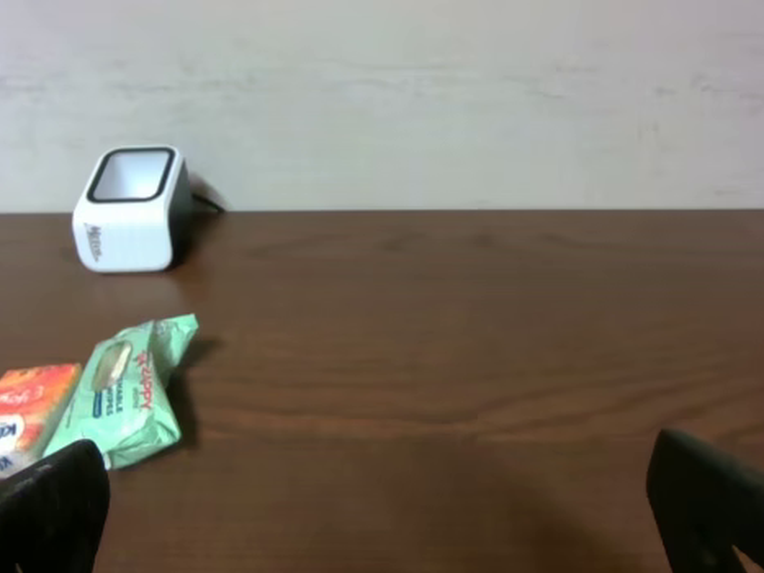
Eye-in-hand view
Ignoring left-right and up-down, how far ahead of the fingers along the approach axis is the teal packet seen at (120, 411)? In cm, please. 16.5
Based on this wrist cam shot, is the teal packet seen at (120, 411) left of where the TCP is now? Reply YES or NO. YES
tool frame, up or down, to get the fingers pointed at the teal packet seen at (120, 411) down
